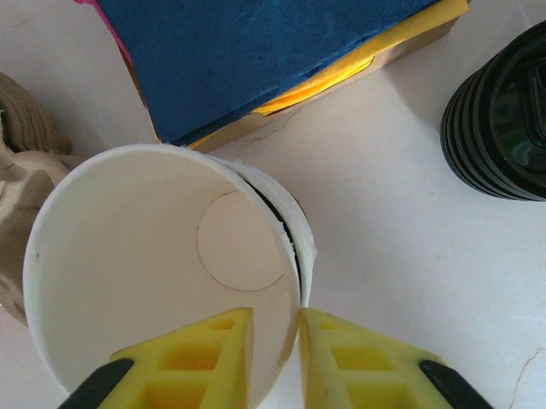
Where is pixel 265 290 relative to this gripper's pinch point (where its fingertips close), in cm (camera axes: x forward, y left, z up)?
(10.0, 0.5, -1.6)

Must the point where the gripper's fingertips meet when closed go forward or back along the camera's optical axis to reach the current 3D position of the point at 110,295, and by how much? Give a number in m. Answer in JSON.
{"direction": "forward", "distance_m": 0.036}

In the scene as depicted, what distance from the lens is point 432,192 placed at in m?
0.244

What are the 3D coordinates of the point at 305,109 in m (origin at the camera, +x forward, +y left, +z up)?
(0.259, -0.027, 0.074)

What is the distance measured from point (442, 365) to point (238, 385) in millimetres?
40

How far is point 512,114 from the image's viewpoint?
18.3cm

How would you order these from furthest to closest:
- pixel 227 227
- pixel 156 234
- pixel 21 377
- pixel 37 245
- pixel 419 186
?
pixel 21 377, pixel 419 186, pixel 227 227, pixel 156 234, pixel 37 245

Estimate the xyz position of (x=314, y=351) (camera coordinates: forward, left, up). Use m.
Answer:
(0.068, -0.009, -0.030)

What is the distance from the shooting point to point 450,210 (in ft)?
0.797

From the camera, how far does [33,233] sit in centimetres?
9.9

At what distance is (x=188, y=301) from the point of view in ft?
0.557

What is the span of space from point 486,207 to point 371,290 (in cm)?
10.2

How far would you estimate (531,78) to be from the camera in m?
0.173

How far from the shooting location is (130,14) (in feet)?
0.690

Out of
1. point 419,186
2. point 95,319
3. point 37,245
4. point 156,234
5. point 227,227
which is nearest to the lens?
point 37,245

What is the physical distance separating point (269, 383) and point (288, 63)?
164 mm

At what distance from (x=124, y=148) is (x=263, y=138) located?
0.179 meters

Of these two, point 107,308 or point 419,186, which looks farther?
point 419,186

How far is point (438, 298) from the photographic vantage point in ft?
0.814

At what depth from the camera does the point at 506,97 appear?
18.3 cm

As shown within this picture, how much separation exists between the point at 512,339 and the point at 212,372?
266mm

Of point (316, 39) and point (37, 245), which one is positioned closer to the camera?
point (37, 245)

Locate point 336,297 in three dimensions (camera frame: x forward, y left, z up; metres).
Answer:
(0.263, -0.051, -0.073)

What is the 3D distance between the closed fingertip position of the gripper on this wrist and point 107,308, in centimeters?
7.2

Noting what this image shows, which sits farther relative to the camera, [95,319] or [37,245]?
[95,319]

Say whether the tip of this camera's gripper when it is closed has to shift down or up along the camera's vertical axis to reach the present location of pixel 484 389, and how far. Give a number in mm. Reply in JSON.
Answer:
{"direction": "down", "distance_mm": 104}

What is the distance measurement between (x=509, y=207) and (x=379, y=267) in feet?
0.328
